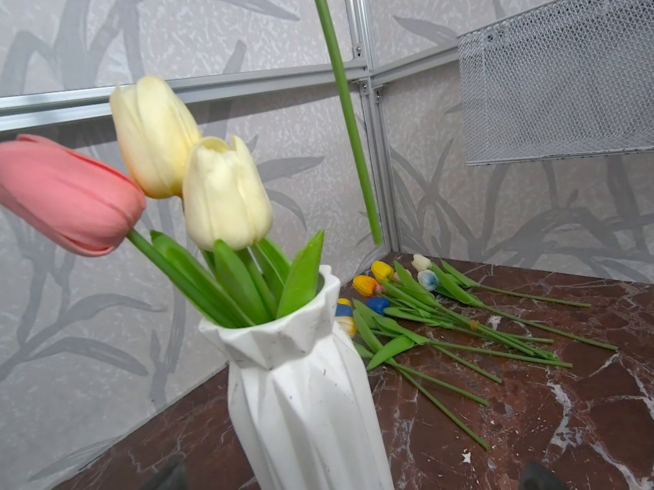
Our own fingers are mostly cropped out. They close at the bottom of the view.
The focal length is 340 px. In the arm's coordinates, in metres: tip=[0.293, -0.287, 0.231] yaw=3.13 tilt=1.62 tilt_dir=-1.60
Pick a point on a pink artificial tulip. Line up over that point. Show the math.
Pink artificial tulip: at (62, 190)
Going straight down, the gripper lands: below the image
Error right in the image ~ -0.085 m
Error up in the image ~ 0.057 m
Image right, in the arm's axes = (cos(yaw), sin(yaw)) = (cos(3.13), sin(3.13)) = (-1.000, 0.012)
Image up, in the arm's axes = (-sin(yaw), cos(yaw)) = (-0.012, -1.000)
Move = error right * image right + error up * image up = -0.085 * (-1.000, 0.012) + 0.057 * (-0.012, -1.000) = (0.084, -0.058) m
New position = tip + move = (0.293, -0.287) + (0.084, -0.058) = (0.377, -0.345) m
Length of the move = sqrt(0.084**2 + (-0.058)**2) = 0.102 m
Lined up before the move (within 0.02 m)? 0.102 >= 0.02, so no
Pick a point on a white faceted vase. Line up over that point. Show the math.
White faceted vase: at (299, 393)
Going straight down, the gripper lands: below the image
Error right in the image ~ -0.028 m
Error up in the image ~ 0.063 m
Image right, in the arm's axes = (cos(yaw), sin(yaw)) = (cos(3.13), sin(3.13)) = (-1.000, 0.012)
Image up, in the arm's axes = (-sin(yaw), cos(yaw)) = (-0.012, -1.000)
Move = error right * image right + error up * image up = -0.028 * (-1.000, 0.012) + 0.063 * (-0.012, -1.000) = (0.027, -0.063) m
New position = tip + move = (0.293, -0.287) + (0.027, -0.063) = (0.320, -0.350) m
Length of the move = sqrt(0.027**2 + (-0.063)**2) = 0.069 m
Lined up before the move (within 0.02 m)? 0.069 >= 0.02, so no
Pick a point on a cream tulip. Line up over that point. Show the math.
Cream tulip: at (156, 125)
Going straight down, the gripper lands: below the image
Error right in the image ~ -0.055 m
Error up in the image ~ 0.079 m
Image right, in the arm's axes = (cos(yaw), sin(yaw)) = (cos(3.13), sin(3.13)) = (-1.000, 0.012)
Image up, in the arm's axes = (-sin(yaw), cos(yaw)) = (-0.012, -1.000)
Move = error right * image right + error up * image up = -0.055 * (-1.000, 0.012) + 0.079 * (-0.012, -1.000) = (0.054, -0.080) m
New position = tip + move = (0.293, -0.287) + (0.054, -0.080) = (0.347, -0.367) m
Length of the move = sqrt(0.054**2 + (-0.080)**2) = 0.097 m
Lined up before the move (within 0.02 m)? 0.097 >= 0.02, so no
